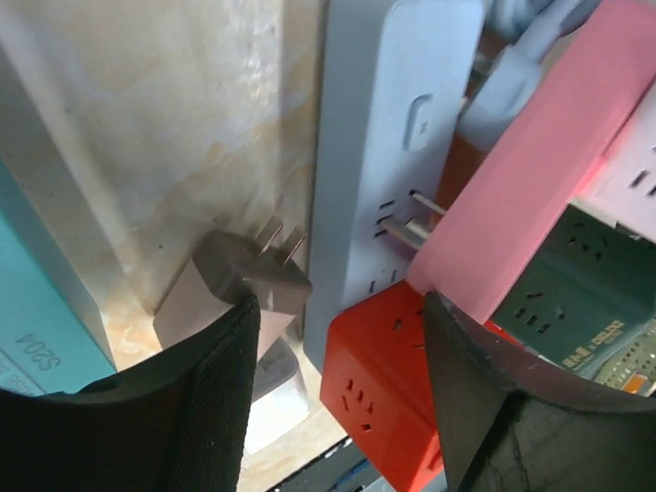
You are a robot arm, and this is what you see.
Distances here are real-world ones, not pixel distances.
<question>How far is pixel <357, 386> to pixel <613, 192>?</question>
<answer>0.117m</answer>
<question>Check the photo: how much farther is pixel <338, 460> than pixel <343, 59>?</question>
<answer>0.228m</answer>
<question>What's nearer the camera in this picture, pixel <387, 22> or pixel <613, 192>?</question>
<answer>pixel <387, 22></answer>
